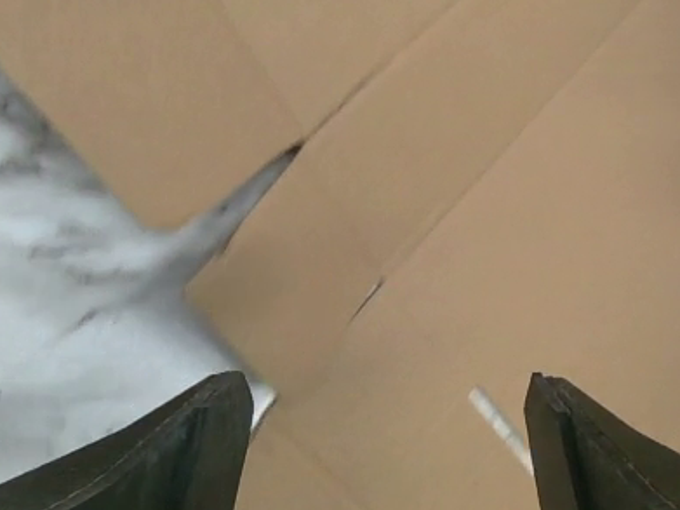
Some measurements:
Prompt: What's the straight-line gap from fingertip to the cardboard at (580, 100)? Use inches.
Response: 7.6

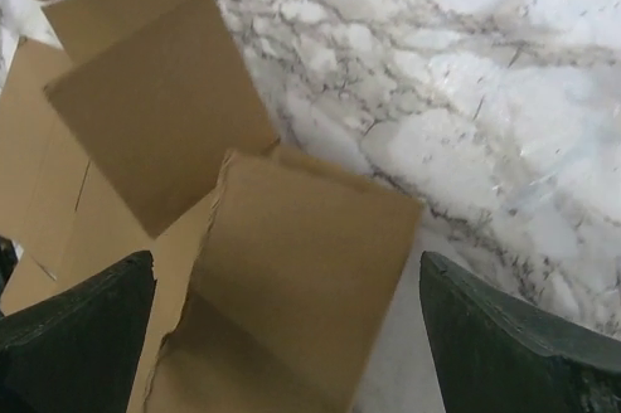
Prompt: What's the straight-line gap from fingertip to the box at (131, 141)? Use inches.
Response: 2.4

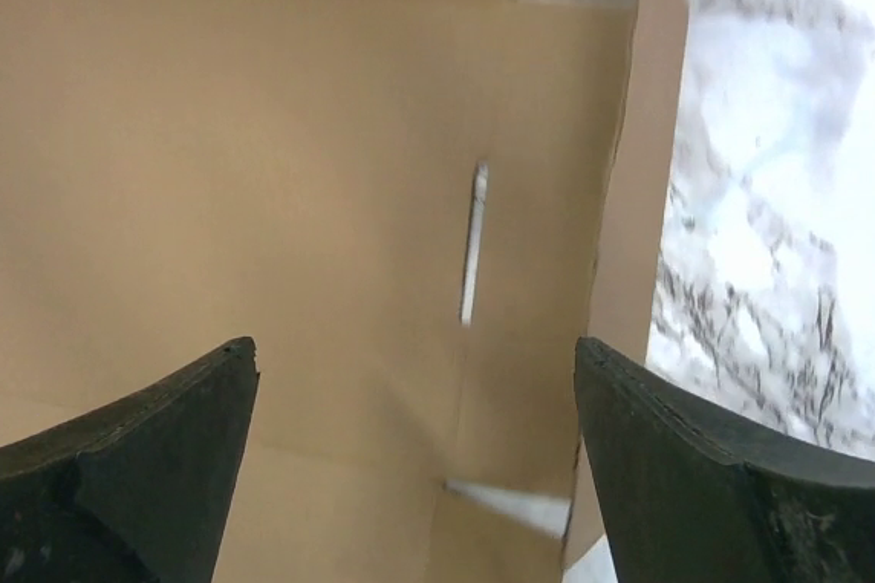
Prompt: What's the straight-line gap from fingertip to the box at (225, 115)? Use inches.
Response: 5.8

